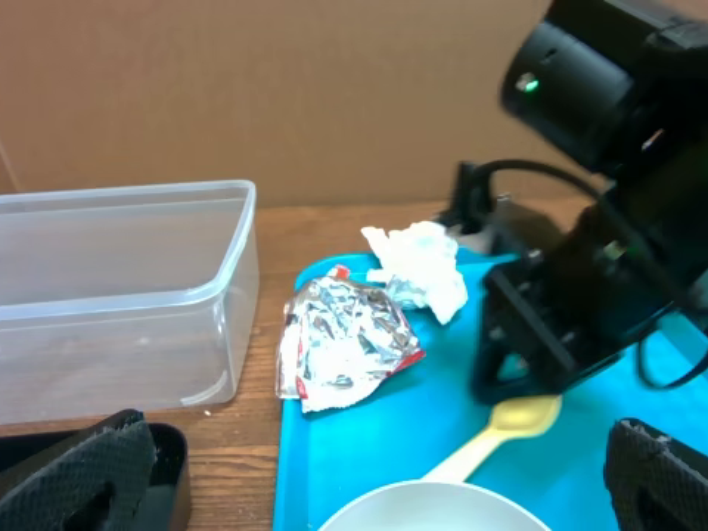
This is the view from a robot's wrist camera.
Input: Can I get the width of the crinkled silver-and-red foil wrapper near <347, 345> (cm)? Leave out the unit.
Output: 9.1
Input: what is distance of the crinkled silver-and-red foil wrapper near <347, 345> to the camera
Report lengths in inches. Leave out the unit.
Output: 12.4
